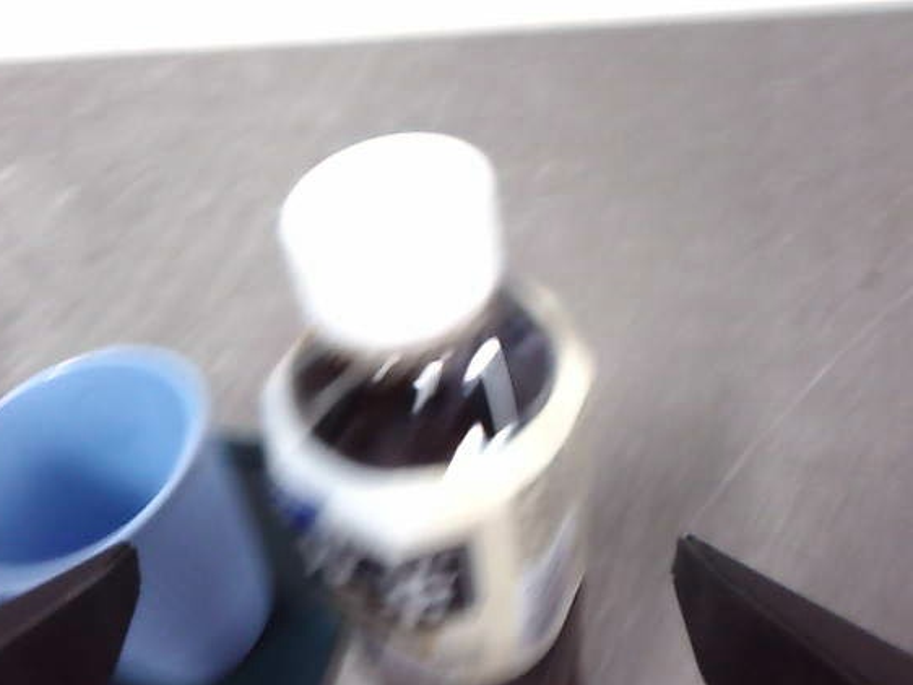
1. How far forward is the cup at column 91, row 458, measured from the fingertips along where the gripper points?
Around 134 millimeters.
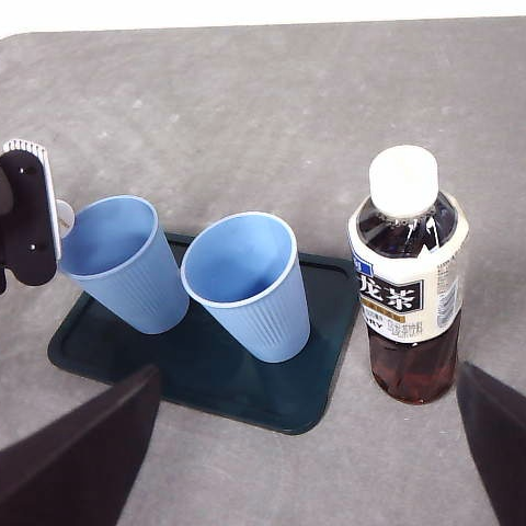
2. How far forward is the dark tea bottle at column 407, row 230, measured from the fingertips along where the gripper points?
Around 118 millimeters.
